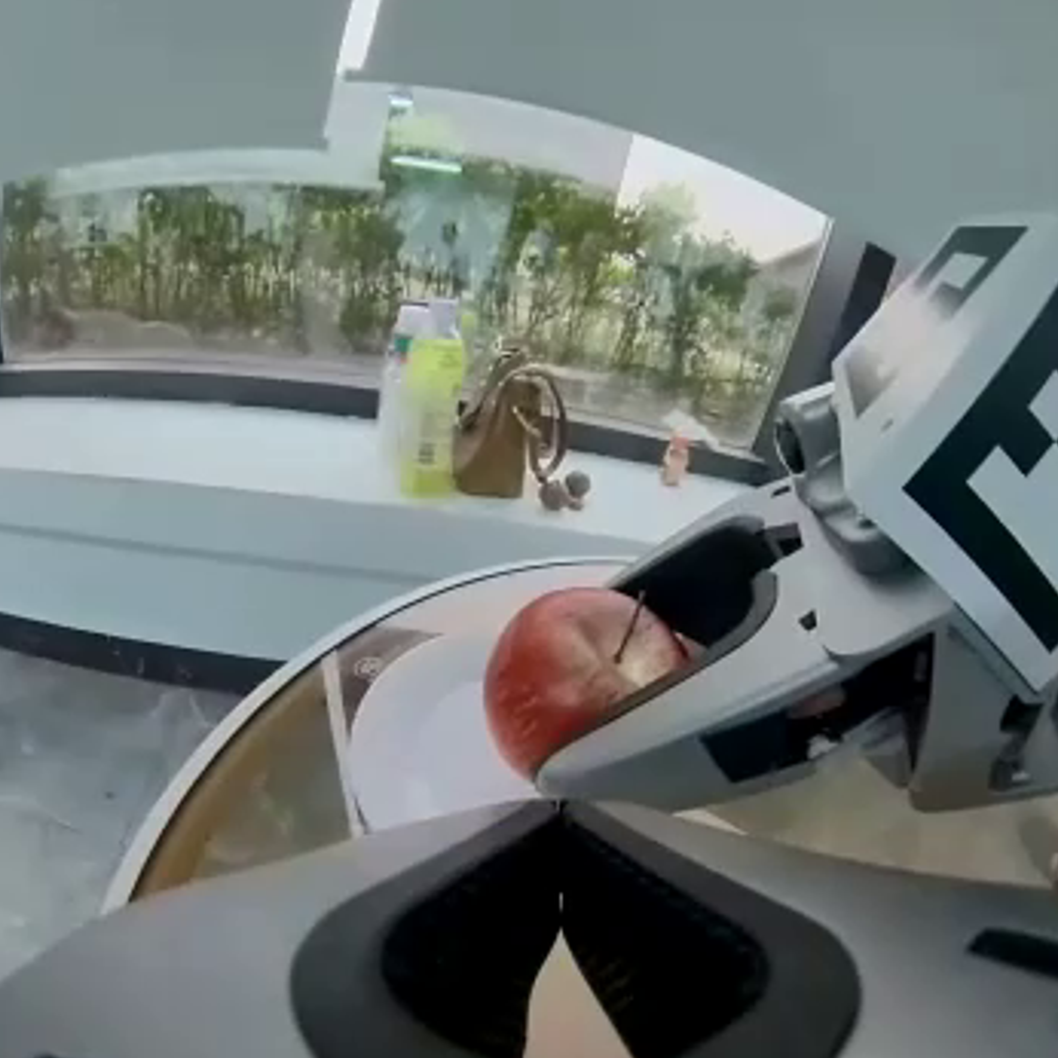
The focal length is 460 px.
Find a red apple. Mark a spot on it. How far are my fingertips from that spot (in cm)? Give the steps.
Where the fingertips would meet: at (594, 793), depth ≈ 11.0 cm
Red apple: at (567, 680), depth ≈ 15.0 cm
Ahead = object depth - fingertip depth = 15.0 - 11.0 = 4.0 cm
Right of the fingertips ≈ -0.7 cm
Down from the fingertips ≈ -2.1 cm
Total distance = sqrt(ahead^2 + right^2 + down^2) = sqrt(4.0^2 + (-0.7)^2 + (-2.1)^2) = 4.6 cm
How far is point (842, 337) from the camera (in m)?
0.718
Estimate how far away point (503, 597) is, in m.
0.298
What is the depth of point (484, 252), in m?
0.706
